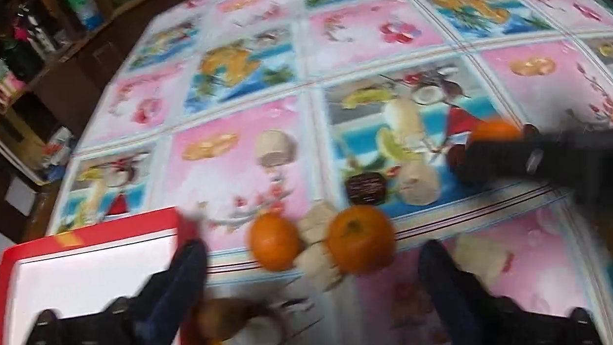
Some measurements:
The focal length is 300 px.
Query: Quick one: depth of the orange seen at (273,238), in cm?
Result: 14.7 cm
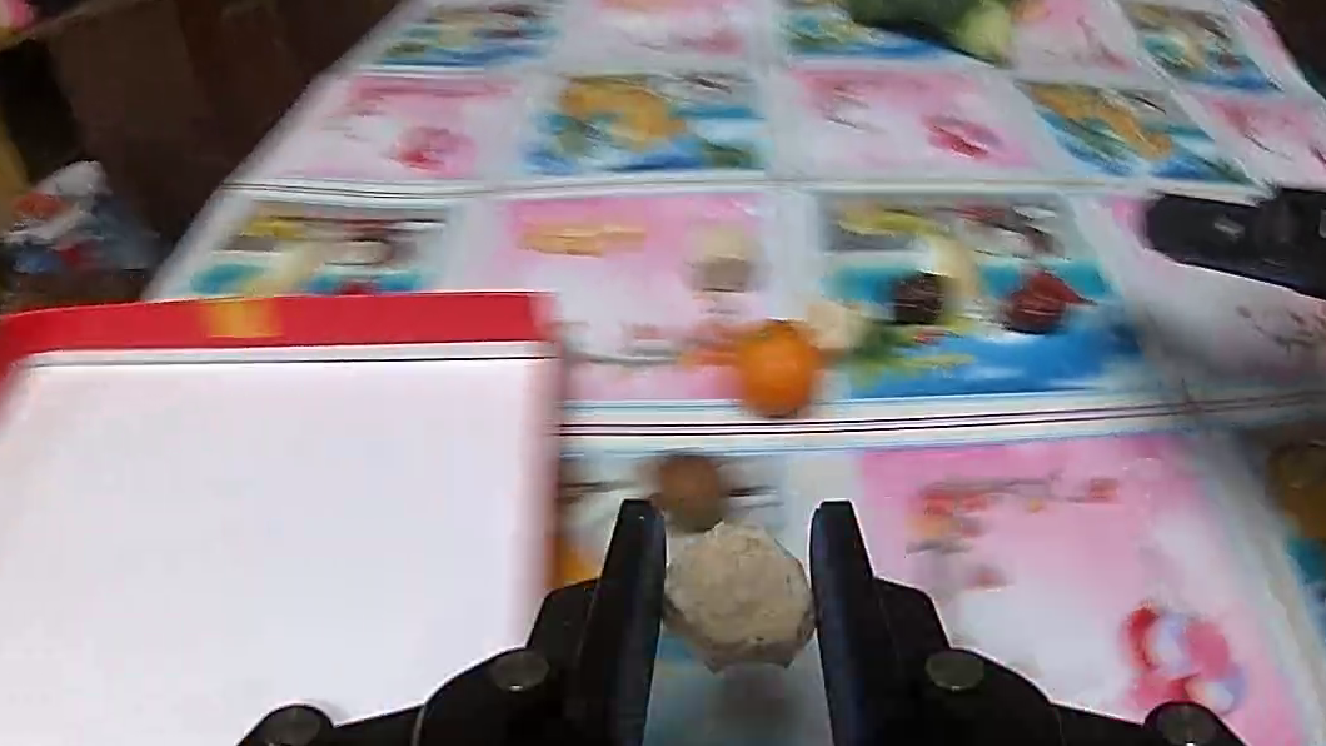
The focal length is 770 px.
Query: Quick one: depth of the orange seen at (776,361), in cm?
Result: 24.1 cm
